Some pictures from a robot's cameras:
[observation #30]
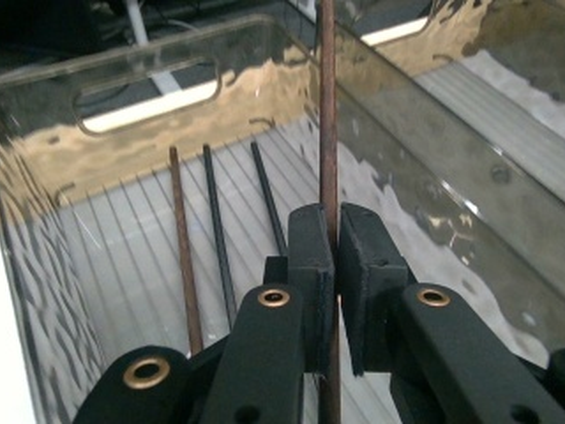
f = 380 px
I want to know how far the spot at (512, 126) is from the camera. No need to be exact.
29 cm.
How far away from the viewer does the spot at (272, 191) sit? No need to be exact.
Approximately 24 cm.
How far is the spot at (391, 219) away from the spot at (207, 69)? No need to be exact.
Estimated: 15 cm.
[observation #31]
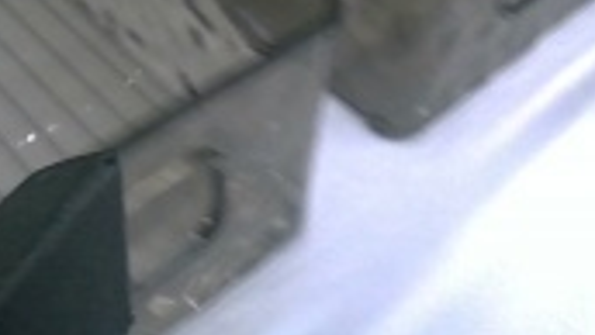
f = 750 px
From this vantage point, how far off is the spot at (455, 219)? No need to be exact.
I'd say 21 cm.
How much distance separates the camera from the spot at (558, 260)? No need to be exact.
Depth: 21 cm.
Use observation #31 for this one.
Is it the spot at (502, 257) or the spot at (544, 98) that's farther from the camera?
The spot at (544, 98) is further away.
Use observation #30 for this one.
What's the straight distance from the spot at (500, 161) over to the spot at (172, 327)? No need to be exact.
Estimated: 17 cm.
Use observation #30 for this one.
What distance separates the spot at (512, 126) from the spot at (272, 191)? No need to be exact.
~20 cm
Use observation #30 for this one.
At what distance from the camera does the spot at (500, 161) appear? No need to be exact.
It's 16 cm away.
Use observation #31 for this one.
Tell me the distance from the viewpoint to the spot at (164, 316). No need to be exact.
Maybe 18 cm.
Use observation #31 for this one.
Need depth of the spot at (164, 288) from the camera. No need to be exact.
Maybe 17 cm.
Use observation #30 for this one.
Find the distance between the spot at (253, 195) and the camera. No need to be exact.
24 cm, roughly.
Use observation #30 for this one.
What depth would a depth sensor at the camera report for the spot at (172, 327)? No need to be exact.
19 cm or so.
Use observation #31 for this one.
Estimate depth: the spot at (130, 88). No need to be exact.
23 cm, roughly.
